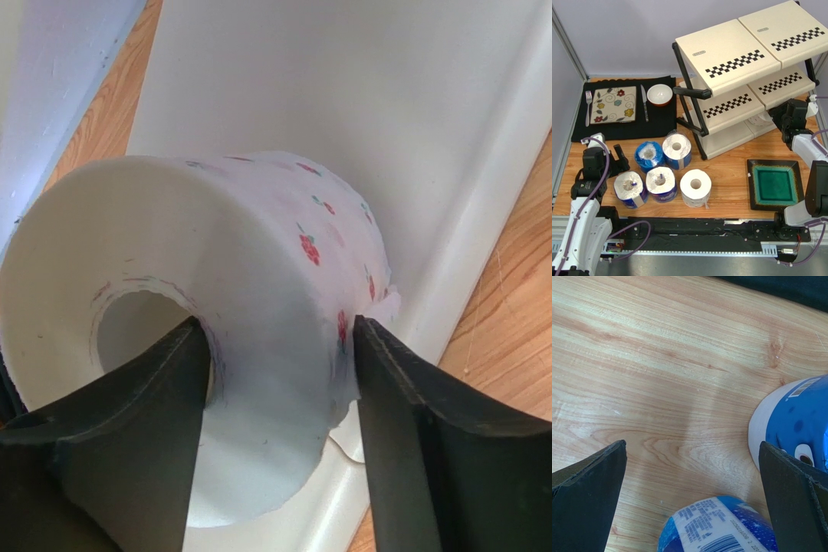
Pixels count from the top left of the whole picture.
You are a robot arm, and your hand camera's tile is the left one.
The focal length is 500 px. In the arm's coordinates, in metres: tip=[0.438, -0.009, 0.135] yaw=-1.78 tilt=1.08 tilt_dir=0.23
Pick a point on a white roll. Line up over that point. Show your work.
White roll: pixel (258, 241)
Where the gripper would land: (278, 331)
Offset right in the picture ≈ 0.012 m, ignoring height (the point only appears left of the landing spot because of the viewpoint)
Offset up in the picture ≈ 0.024 m
Picture right, in the arm's axes = (cos(yaw), sin(yaw)) = (cos(-1.78), sin(-1.78)) = (-0.208, -0.978)
Picture up, in the arm's axes = (-sin(yaw), cos(yaw)) = (0.978, -0.208)
Move = offset right × picture right + offset up × picture up = 0.012 × (-0.208, -0.978) + 0.024 × (0.978, -0.208) = (0.021, -0.017) m
Goal = tip + move = (0.438, -0.009) + (0.021, -0.017) = (0.459, -0.026) m
Length of the move = √(0.021² + (-0.017)²) = 0.027 m
Already lined up (within 0.02 m)? 0.027 ≥ 0.02, so no
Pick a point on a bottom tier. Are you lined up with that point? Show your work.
Bottom tier: pixel (442, 104)
Where the gripper would land: (278, 331)
Offset right in the picture ≈ 0.016 m
Offset up in the picture ≈ 0.093 m
Picture right, in the arm's axes = (cos(yaw), sin(yaw)) = (cos(-1.78), sin(-1.78)) = (-0.208, -0.978)
Picture up, in the arm's axes = (-sin(yaw), cos(yaw)) = (0.978, -0.208)
Move = offset right × picture right + offset up × picture up = 0.016 × (-0.208, -0.978) + 0.093 × (0.978, -0.208) = (0.088, -0.035) m
Goal = tip + move = (0.438, -0.009) + (0.088, -0.035) = (0.526, -0.044) m
Length of the move = √(0.088² + (-0.035)²) = 0.095 m
Lined up (within 0.02 m)? 0.095 ≥ 0.02, so no
